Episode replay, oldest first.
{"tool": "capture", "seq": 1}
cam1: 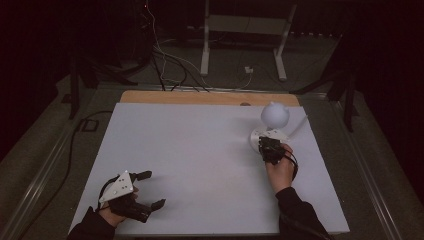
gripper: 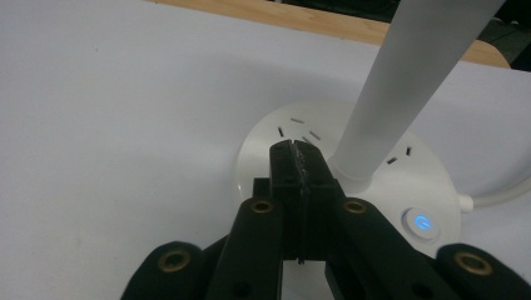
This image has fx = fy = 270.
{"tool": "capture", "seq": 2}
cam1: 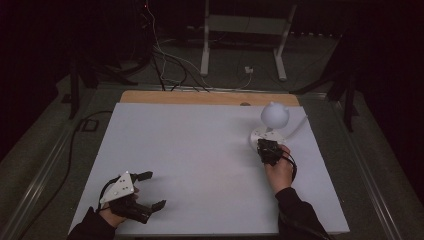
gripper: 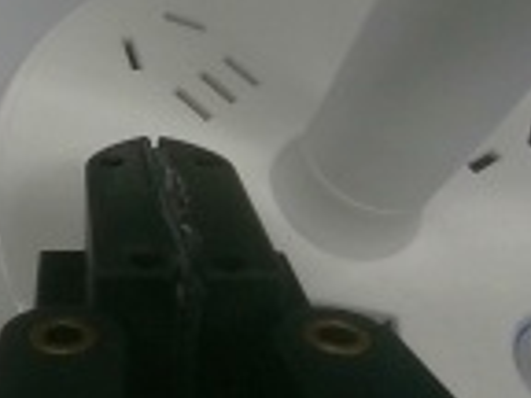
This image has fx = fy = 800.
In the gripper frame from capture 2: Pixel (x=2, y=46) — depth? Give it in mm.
169 mm
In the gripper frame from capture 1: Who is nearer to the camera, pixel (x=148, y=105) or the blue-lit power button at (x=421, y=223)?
The blue-lit power button at (x=421, y=223)
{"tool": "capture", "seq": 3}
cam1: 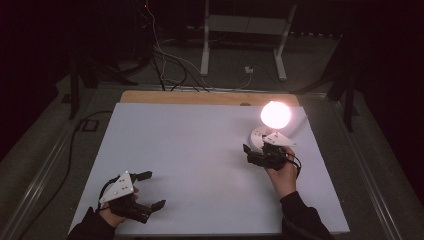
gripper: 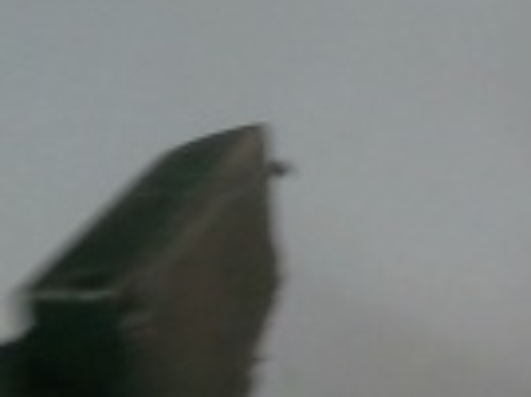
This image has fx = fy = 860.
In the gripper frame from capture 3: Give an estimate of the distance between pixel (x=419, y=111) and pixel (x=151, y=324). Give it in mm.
179 mm
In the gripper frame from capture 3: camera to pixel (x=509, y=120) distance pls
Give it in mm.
231 mm
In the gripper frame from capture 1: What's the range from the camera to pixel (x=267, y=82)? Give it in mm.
227 mm
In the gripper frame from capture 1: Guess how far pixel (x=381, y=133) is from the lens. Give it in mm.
105 mm
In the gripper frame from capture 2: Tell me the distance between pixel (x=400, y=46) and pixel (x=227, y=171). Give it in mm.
26 mm
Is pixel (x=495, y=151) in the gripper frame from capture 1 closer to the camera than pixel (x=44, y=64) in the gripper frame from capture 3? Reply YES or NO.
YES
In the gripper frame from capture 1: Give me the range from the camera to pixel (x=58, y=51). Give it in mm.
227 mm
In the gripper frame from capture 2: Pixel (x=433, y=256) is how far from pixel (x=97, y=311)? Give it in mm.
73 mm
